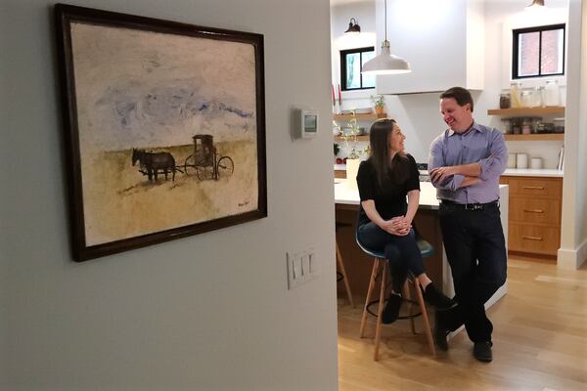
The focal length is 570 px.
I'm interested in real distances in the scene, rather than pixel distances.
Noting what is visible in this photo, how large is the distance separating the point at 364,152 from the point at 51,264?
3407 mm

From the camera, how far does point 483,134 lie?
129 inches

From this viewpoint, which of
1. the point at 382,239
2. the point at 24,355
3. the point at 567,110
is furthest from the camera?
the point at 567,110

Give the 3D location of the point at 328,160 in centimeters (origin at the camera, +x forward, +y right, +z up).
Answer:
(178, 11, 11)

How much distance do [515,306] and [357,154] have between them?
1698mm

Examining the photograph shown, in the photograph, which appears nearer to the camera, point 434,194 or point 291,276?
point 291,276

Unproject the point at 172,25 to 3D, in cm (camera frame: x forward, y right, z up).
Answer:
(122, -26, 37)

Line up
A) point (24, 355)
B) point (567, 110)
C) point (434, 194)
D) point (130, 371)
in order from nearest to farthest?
point (24, 355)
point (130, 371)
point (434, 194)
point (567, 110)

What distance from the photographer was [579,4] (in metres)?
4.78

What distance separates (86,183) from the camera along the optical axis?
1.07 meters

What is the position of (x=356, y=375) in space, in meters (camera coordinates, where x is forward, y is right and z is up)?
(3.08, 0.34, -0.98)

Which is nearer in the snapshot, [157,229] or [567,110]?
[157,229]

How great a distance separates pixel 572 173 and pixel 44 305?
16.1 ft

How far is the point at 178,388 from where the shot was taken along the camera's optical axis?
1336 mm

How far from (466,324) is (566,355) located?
577 mm

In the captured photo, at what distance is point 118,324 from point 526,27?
225 inches

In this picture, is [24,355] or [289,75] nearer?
[24,355]

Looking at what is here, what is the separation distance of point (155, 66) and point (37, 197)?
37 cm

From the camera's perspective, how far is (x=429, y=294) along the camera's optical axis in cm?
318

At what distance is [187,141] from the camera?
127 cm

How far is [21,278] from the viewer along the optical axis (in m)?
0.99

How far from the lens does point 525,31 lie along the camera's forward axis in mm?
5824

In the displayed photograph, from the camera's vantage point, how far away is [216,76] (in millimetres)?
1330
